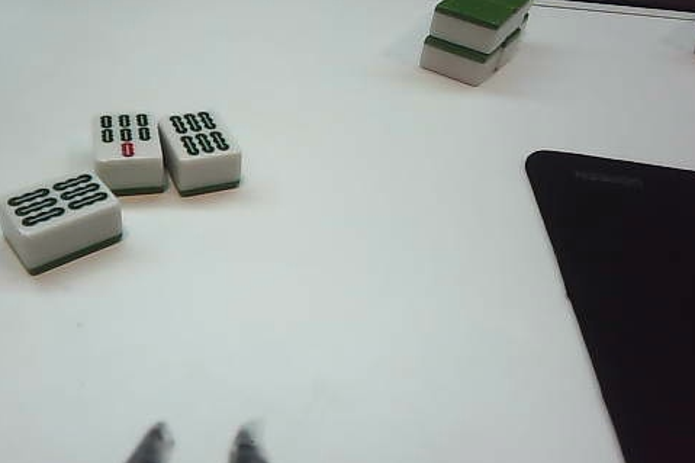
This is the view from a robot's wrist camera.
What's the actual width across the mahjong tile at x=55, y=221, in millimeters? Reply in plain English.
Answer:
Measured across, the mahjong tile at x=55, y=221 comes to 48mm.
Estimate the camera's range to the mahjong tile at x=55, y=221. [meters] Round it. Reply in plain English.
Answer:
The distance between the lens and the mahjong tile at x=55, y=221 is 0.27m.
